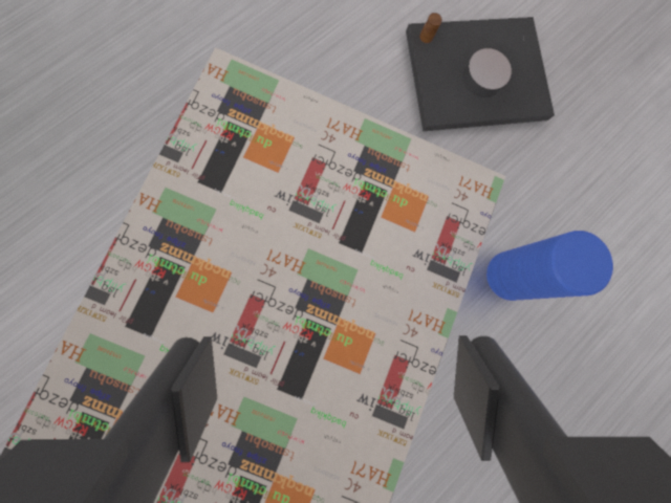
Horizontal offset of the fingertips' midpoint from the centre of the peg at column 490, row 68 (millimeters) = 206
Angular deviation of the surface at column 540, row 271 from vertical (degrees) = 0
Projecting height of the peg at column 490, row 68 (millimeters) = 11
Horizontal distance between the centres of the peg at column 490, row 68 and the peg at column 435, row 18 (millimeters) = 47
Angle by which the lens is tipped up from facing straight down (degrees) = 10
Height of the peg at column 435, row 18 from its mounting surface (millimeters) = 18
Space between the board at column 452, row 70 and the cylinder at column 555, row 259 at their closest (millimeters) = 87
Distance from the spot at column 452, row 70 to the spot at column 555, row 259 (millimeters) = 150
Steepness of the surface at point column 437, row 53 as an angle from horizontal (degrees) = 0
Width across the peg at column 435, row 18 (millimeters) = 9
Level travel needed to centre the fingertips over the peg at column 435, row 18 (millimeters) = 214
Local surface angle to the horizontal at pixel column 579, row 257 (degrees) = 0
